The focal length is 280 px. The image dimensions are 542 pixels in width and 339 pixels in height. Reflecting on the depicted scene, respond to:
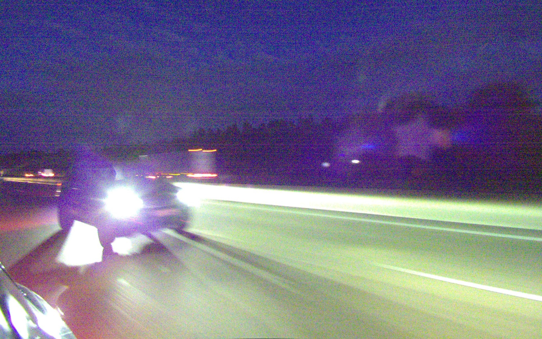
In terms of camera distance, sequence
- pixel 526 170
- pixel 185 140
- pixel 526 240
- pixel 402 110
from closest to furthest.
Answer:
pixel 526 240 → pixel 526 170 → pixel 402 110 → pixel 185 140

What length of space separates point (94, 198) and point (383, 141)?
3357 cm

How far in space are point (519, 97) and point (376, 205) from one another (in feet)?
127

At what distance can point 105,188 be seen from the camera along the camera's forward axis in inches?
345

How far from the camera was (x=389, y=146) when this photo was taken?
3499 cm

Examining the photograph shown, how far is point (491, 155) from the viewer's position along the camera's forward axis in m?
30.4

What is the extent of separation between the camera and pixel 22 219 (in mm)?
9391

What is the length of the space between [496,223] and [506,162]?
99.8 ft

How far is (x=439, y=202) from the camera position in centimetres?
805

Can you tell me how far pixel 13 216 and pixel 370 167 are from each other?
1291 inches

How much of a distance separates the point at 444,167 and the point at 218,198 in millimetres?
27967

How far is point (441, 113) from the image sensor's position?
38.7m

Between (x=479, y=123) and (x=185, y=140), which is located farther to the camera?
(x=185, y=140)

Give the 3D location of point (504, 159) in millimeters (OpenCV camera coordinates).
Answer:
(25284, -909, 30023)

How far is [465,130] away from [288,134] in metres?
26.6

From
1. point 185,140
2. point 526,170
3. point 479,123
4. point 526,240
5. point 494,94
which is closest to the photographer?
point 526,240

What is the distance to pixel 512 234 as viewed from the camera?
6.05 meters

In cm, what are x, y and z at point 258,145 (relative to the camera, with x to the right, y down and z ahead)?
(-136, -371, 4667)

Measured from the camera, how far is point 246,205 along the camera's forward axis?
39.1 ft

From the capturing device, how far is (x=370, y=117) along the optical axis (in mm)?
42759

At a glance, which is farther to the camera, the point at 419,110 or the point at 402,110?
the point at 402,110

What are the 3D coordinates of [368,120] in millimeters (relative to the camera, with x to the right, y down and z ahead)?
(15646, -7140, 43282)

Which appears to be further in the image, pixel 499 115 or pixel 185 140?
pixel 185 140
